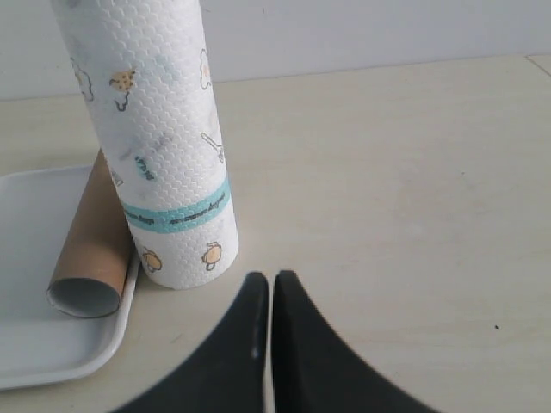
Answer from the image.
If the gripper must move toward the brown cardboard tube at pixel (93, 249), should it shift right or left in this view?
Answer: Left
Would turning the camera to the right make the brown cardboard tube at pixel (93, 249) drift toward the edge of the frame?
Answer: Yes
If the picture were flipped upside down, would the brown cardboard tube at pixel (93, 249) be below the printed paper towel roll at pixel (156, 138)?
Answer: No
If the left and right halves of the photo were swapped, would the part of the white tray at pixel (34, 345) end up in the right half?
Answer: Yes
